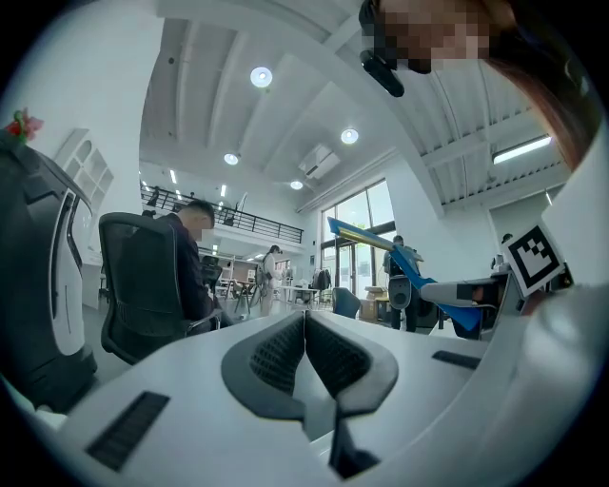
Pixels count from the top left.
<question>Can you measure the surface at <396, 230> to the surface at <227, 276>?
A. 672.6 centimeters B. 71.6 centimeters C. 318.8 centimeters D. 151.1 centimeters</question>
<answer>A</answer>
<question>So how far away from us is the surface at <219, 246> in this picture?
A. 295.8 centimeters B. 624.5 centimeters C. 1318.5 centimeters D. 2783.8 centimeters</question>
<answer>B</answer>
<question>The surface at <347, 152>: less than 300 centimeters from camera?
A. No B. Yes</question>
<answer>A</answer>
